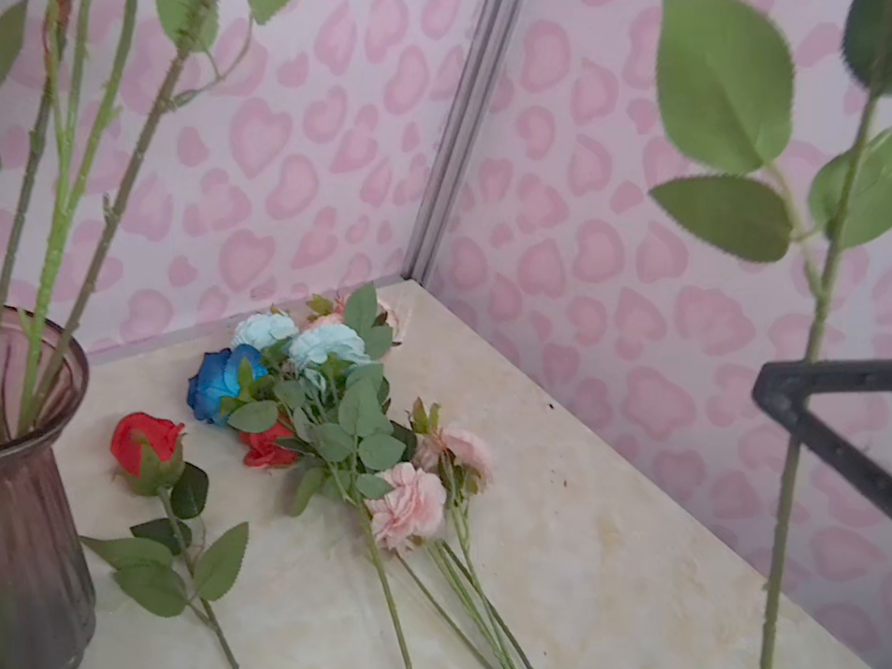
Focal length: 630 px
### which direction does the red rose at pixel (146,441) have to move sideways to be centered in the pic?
right

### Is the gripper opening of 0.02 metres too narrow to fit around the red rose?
yes

